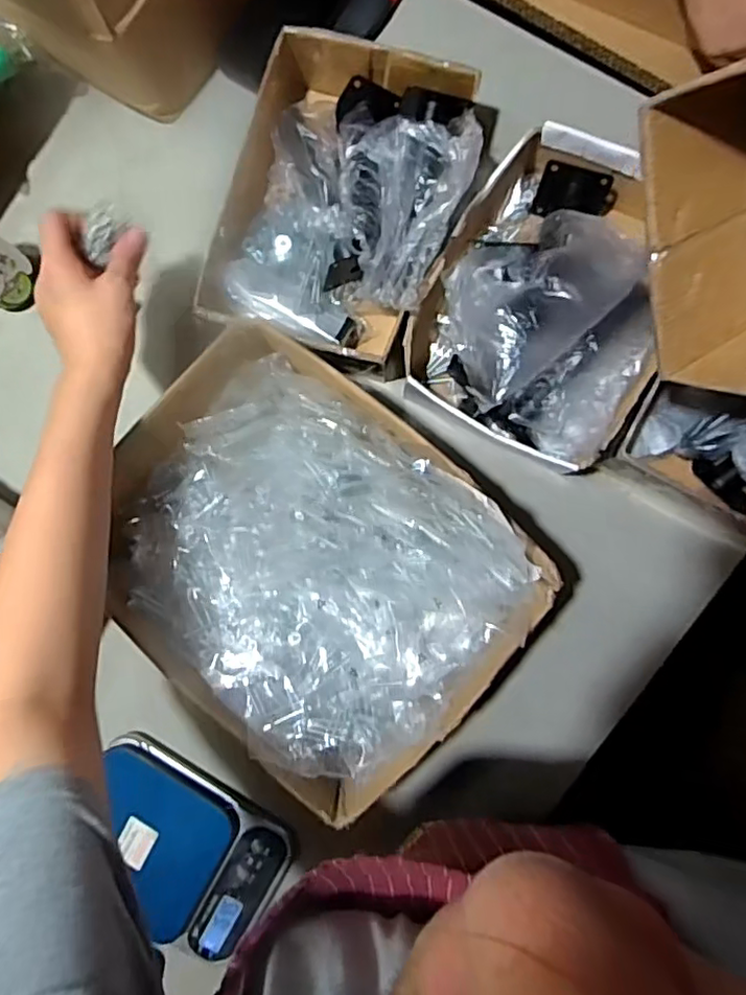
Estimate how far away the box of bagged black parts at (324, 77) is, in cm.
54.8
